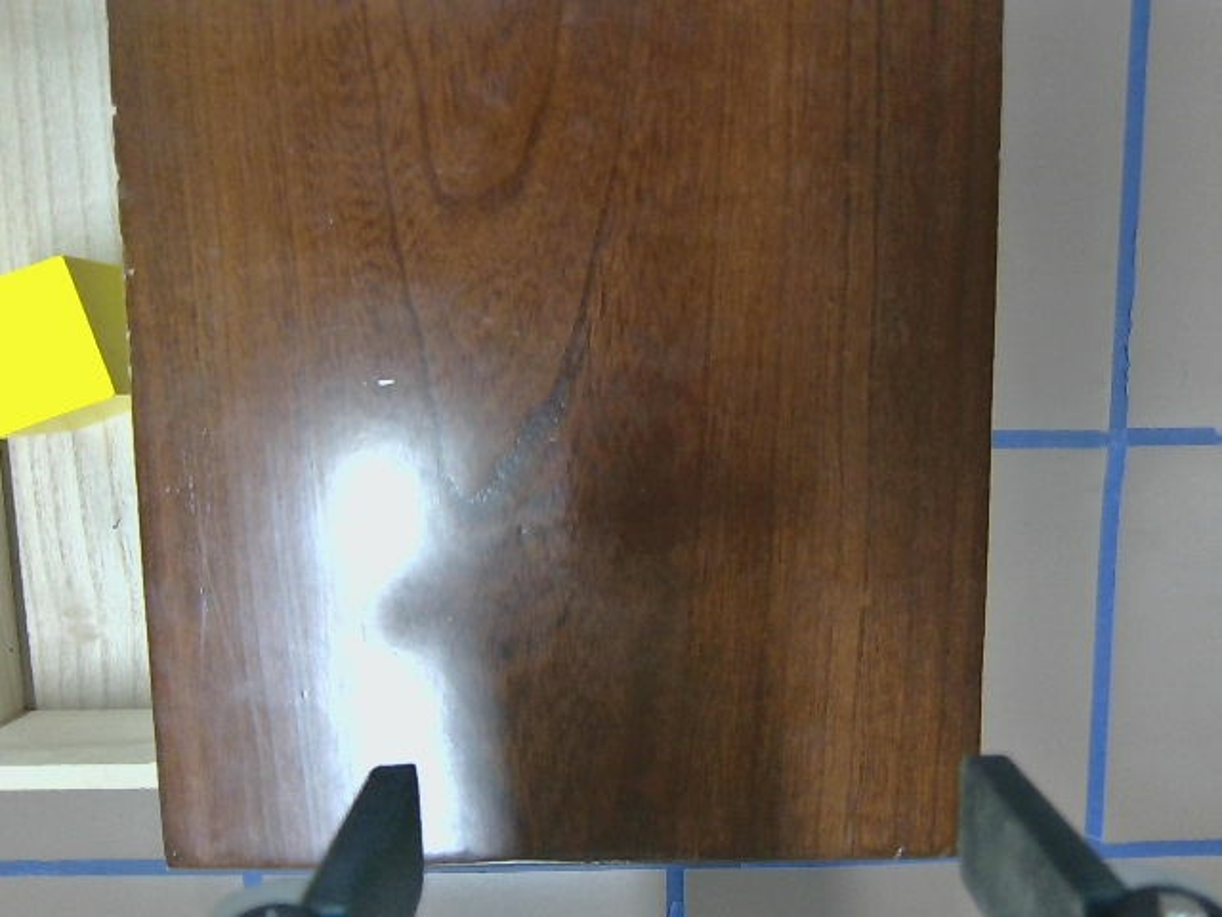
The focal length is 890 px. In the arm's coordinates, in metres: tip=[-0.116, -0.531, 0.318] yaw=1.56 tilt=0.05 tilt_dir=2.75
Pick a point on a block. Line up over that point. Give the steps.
Block: at (65, 377)
Where the gripper would land: (652, 625)
Offset right in the picture ≈ -0.196 m
Offset up in the picture ≈ 0.081 m
Picture right, in the arm's axes = (cos(yaw), sin(yaw)) = (cos(1.56), sin(1.56)) = (0.011, 1.000)
Picture up, in the arm's axes = (-sin(yaw), cos(yaw)) = (-1.000, 0.011)
Move = offset right × picture right + offset up × picture up = -0.196 × (0.011, 1.000) + 0.081 × (-1.000, 0.011) = (-0.083, -0.195) m
New position = tip + move = (-0.116, -0.531) + (-0.083, -0.195) = (-0.199, -0.726) m
Length of the move = √((-0.083)² + (-0.195)²) = 0.212 m
Lined up before the move (within 0.02 m)? 0.212 ≥ 0.02, so no
